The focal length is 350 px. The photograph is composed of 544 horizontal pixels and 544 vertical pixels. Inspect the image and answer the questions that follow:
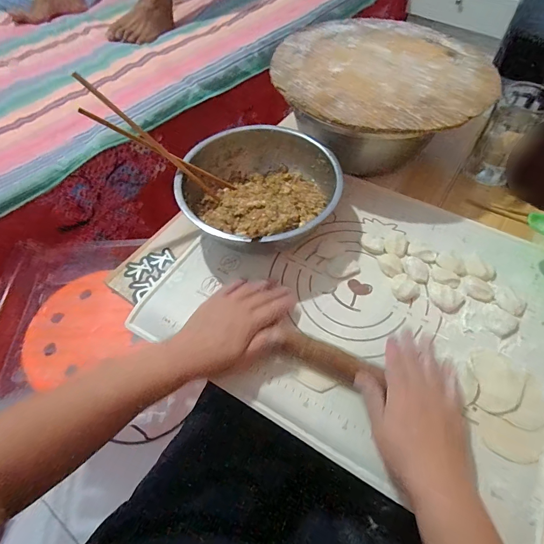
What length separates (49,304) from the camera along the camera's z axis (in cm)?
73.5

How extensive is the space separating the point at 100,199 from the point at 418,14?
1.535 metres

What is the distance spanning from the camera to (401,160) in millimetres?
572

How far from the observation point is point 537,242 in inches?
19.96

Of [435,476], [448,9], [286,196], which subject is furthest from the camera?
[448,9]

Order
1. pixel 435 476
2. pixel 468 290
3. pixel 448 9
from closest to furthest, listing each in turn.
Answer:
1. pixel 435 476
2. pixel 468 290
3. pixel 448 9

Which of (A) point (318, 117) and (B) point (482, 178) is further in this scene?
(B) point (482, 178)

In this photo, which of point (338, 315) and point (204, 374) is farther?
point (338, 315)

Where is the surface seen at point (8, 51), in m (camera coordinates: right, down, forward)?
(-0.679, -0.570, 0.914)

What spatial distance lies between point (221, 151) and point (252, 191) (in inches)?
3.22

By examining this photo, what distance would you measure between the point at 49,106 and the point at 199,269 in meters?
0.622

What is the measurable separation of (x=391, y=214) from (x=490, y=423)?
31.2 cm

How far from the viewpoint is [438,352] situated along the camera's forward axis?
40.0cm

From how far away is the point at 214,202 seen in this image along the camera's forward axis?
538mm

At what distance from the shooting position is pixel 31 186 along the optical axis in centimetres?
68.8

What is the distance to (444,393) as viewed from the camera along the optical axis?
1.170ft

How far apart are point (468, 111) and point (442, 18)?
1329 mm

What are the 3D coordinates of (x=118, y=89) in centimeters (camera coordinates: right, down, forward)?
(-36.3, -43.5, 83.3)

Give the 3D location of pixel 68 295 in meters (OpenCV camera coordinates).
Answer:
(-0.416, 0.046, 0.747)

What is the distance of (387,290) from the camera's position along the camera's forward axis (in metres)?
0.469

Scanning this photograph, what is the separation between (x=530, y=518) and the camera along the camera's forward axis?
336 millimetres

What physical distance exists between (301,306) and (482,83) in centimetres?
44.5
